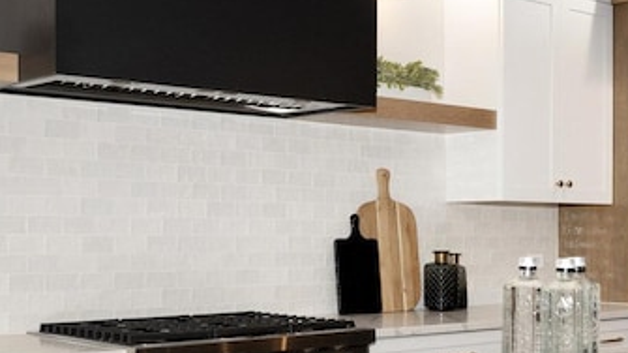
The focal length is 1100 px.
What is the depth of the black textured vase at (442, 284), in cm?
487.5
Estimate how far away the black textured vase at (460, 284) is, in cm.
493.8
